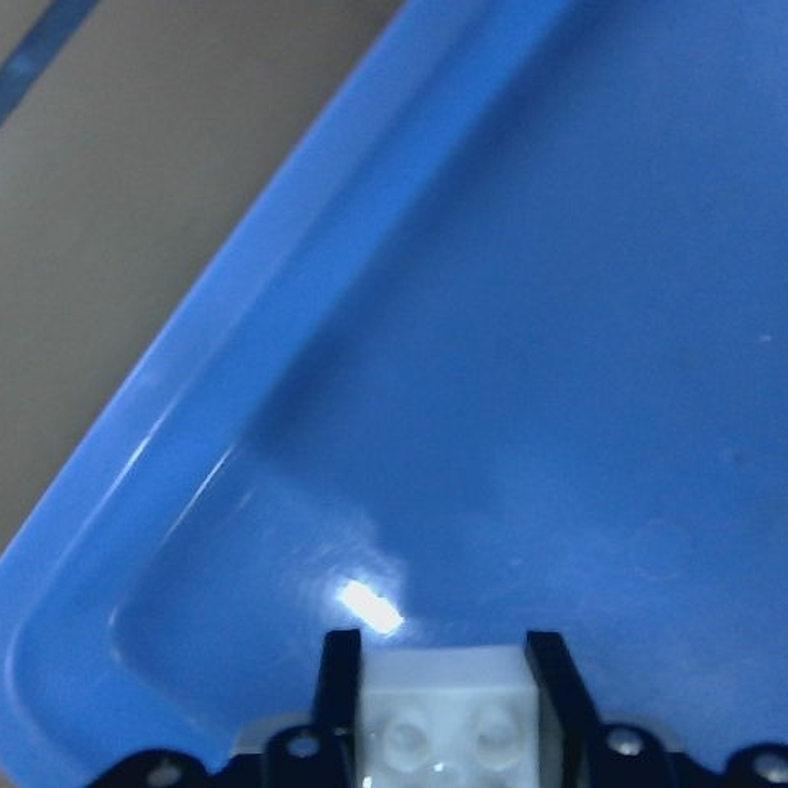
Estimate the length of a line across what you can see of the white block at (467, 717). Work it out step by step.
Actual size ~ 2.9 cm
Edge pixels: (358, 717), (537, 717)
Size in the image = 537 - 358 = 179 px
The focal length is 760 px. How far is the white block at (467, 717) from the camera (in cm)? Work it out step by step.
Distance from the camera = focal length * actual size / size in the image = 760 * 2.9 / 179 = 12.3 cm
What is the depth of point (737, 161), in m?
0.20
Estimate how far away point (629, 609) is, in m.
0.21
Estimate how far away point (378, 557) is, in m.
0.21
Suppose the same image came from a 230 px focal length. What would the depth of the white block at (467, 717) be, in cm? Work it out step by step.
Distance from the camera = focal length * actual size / size in the image = 230 * 2.9 / 179 = 3.7 cm
